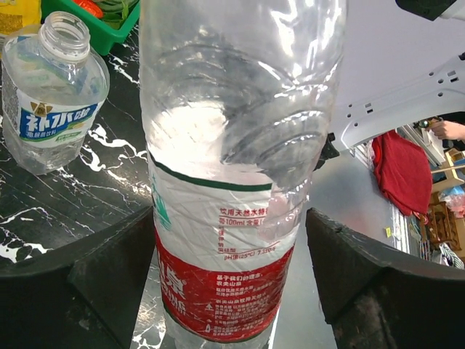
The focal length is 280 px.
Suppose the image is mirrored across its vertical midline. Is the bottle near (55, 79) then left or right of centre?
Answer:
right
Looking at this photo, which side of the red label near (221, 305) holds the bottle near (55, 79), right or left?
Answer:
left
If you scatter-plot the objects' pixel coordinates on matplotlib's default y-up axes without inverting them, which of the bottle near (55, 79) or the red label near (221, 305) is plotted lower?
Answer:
the bottle
